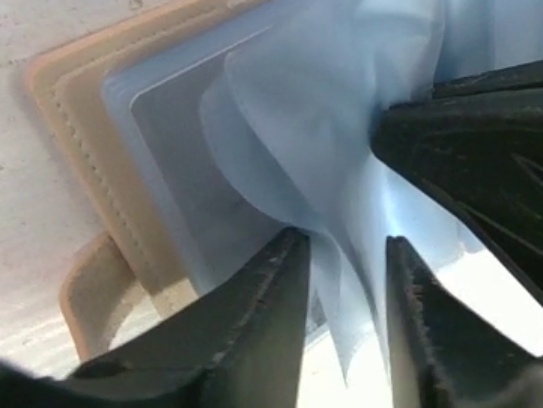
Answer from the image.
Comparing the surface at (x=217, y=404) with the surface at (x=304, y=63), the nearer to the camera is the surface at (x=217, y=404).
The distance of the surface at (x=411, y=53) from the surface at (x=304, y=63) is about 0.024 m.
The camera is separated from the surface at (x=288, y=29) by 0.126 m.
The surface at (x=411, y=53) has a depth from the camera of 0.135 m.
The picture puts the surface at (x=250, y=216) at a depth of 0.151 m.
